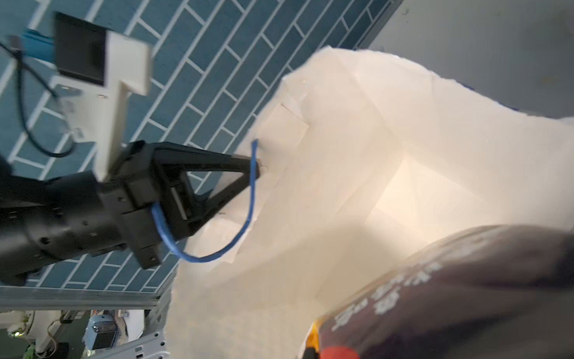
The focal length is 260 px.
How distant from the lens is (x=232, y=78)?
1.846 feet

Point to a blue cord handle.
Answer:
(199, 260)

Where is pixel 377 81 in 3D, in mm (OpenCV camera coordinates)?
(73, -72, 211)

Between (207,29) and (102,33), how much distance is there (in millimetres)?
362

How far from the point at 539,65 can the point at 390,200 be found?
0.31 m

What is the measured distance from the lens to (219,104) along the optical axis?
0.58 metres

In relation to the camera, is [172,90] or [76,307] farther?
[76,307]

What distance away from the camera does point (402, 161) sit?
0.33 m

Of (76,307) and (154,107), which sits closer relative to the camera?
(154,107)

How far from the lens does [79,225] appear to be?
195 millimetres

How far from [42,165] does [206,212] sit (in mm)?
417

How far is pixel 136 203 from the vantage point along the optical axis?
185mm

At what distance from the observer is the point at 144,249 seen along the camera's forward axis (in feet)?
0.64

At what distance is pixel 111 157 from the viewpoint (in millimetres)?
189

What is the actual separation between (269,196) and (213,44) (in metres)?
0.37

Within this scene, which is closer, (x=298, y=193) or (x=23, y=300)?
(x=298, y=193)

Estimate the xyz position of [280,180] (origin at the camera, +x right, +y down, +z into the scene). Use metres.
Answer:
(-0.005, 0.002, 0.253)

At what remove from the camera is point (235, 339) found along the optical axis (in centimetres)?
25.4
